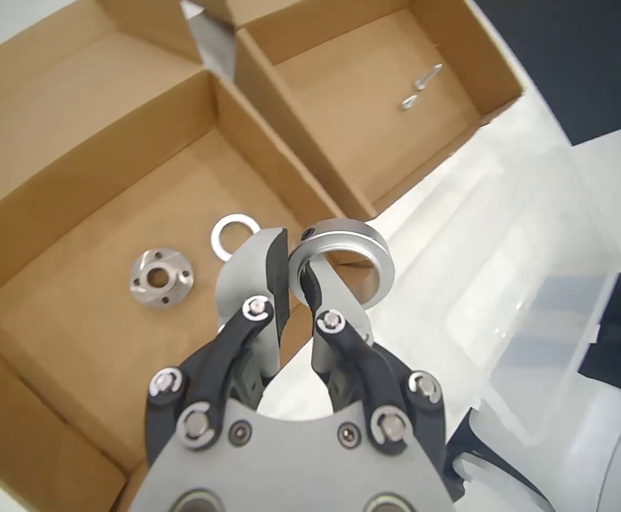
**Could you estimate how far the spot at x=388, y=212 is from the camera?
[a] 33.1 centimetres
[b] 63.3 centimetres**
[a]

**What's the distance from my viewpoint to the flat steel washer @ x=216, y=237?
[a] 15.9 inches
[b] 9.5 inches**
[b]

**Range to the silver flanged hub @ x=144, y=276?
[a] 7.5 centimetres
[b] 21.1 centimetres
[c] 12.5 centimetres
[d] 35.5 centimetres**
[b]

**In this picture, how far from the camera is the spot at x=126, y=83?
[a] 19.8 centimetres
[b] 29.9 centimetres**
[a]

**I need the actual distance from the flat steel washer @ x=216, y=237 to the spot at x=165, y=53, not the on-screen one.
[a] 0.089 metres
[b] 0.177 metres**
[b]

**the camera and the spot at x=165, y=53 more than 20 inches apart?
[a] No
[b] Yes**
[a]

